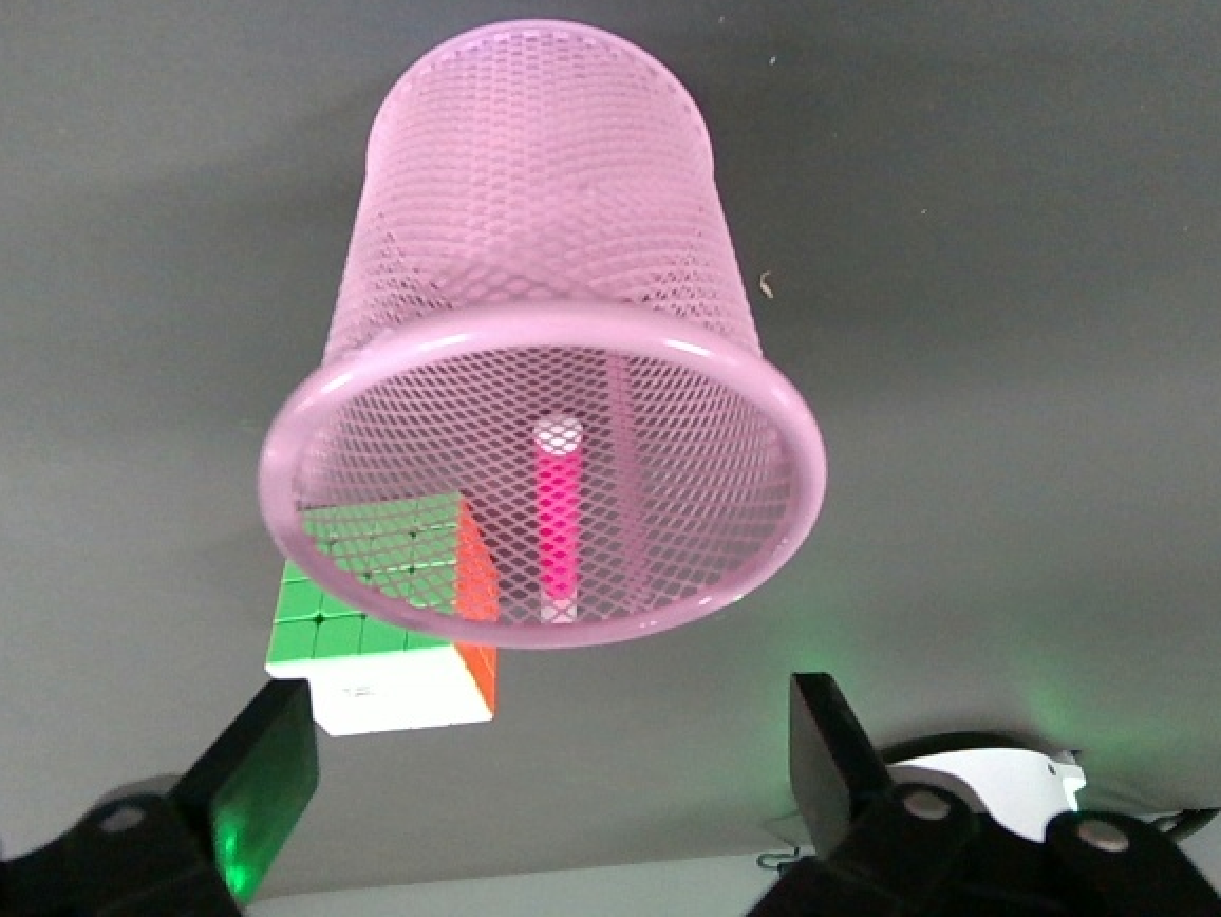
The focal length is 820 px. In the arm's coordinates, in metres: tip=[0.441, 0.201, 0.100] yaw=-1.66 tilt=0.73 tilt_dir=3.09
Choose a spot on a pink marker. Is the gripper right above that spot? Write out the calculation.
Pink marker: pixel (554, 516)
Going straight down, the gripper lands at: (552, 362)
Offset right in the image ≈ 0.000 m
Offset up in the image ≈ 0.017 m (as if seen from straight overhead; perspective puts the point's pixel below the landing spot)
Image right, in the arm's axes = (cos(yaw), sin(yaw)) = (cos(-1.66), sin(-1.66)) = (-0.089, -0.996)
Image up, in the arm's axes = (-sin(yaw), cos(yaw)) = (0.996, -0.089)
Move = offset right × image right + offset up × image up = 0.000 × (-0.089, -0.996) + 0.017 × (0.996, -0.089) = (0.017, -0.002) m
New position = tip + move = (0.441, 0.201) + (0.017, -0.002) = (0.458, 0.199) m
Length of the move = √(0.017² + (-0.002)²) = 0.017 m
Lined up (within 0.02 m)? 0.017 < 0.02, so yes
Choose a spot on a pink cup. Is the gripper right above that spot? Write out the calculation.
Pink cup: pixel (539, 157)
Going straight down, the gripper lands at: (552, 362)
Offset right in the image ≈ 0.003 m
Offset up in the image ≈ 0.096 m
Image right, in the arm's axes = (cos(yaw), sin(yaw)) = (cos(-1.66), sin(-1.66)) = (-0.089, -0.996)
Image up, in the arm's axes = (-sin(yaw), cos(yaw)) = (0.996, -0.089)
Move = offset right × image right + offset up × image up = 0.003 × (-0.089, -0.996) + 0.096 × (0.996, -0.089) = (0.095, -0.012) m
New position = tip + move = (0.441, 0.201) + (0.095, -0.012) = (0.536, 0.189) m
Length of the move = √(0.095² + (-0.012)²) = 0.096 m
Lined up (within 0.02 m)? 0.096 ≥ 0.02, so no
